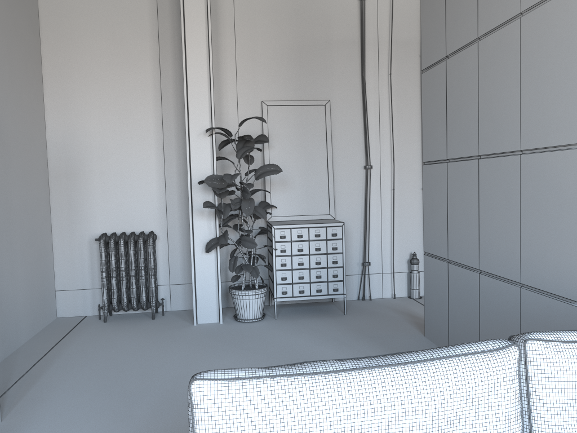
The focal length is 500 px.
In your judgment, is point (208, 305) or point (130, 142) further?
point (130, 142)

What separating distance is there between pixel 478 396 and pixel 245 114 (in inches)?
191

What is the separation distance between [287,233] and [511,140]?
2.72m

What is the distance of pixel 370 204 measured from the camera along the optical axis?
6154 mm

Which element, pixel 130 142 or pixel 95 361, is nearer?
pixel 95 361

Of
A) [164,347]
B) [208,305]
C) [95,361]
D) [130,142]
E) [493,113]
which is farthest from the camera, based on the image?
[130,142]

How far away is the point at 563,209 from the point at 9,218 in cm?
447

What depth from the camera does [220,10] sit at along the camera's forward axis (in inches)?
228

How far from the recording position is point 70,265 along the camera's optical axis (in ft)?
18.9

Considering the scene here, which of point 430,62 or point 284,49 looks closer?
point 430,62

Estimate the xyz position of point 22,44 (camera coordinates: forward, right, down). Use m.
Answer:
(5.06, -2.69, -1.74)

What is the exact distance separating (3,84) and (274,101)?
2.78 meters

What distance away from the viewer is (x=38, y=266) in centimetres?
526

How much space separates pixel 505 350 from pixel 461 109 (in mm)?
2632

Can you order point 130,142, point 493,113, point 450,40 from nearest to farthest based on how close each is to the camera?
point 493,113 → point 450,40 → point 130,142

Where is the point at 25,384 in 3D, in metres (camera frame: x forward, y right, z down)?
(3.80, -2.00, 1.27)

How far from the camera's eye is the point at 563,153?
2665 millimetres

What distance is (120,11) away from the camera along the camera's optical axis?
565 cm

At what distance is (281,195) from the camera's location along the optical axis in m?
5.89

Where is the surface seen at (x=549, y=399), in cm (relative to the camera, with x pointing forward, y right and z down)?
(154, 80, 56)

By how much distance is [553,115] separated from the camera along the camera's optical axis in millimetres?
2735

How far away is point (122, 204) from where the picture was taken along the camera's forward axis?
578 centimetres

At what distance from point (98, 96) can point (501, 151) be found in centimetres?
440
